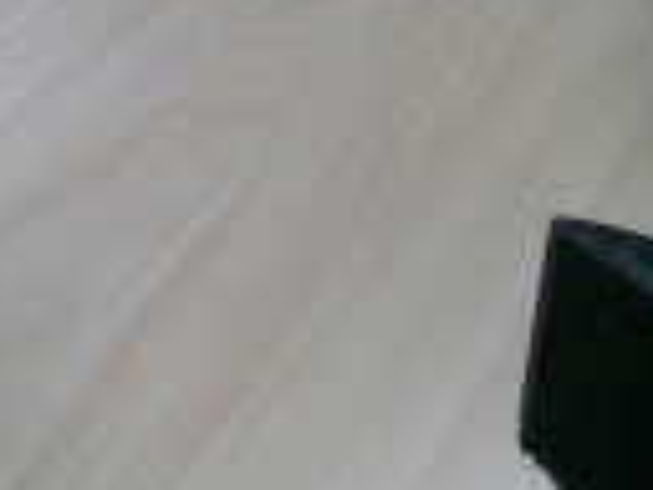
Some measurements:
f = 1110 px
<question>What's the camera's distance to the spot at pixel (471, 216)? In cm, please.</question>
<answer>36.8 cm</answer>
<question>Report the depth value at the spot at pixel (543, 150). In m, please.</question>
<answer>0.398 m</answer>
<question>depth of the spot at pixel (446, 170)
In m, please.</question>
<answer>0.373 m</answer>
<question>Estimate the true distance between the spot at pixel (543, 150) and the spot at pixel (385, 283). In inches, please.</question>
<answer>3.6 in</answer>
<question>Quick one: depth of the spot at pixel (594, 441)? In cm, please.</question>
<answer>9.8 cm</answer>
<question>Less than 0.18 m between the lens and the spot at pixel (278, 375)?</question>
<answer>no</answer>
